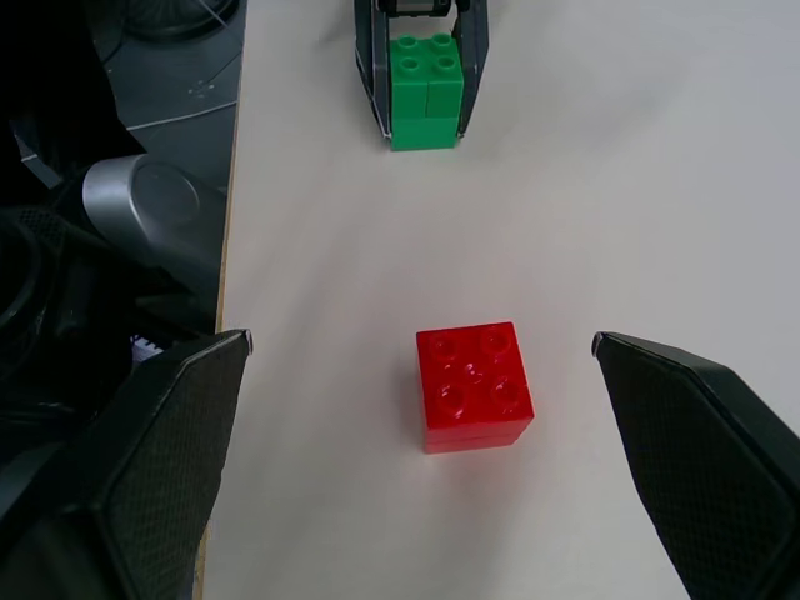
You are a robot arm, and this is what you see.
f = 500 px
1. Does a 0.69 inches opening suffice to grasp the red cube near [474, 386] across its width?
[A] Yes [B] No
[B] No
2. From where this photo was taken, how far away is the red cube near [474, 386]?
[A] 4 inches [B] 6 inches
[B] 6 inches
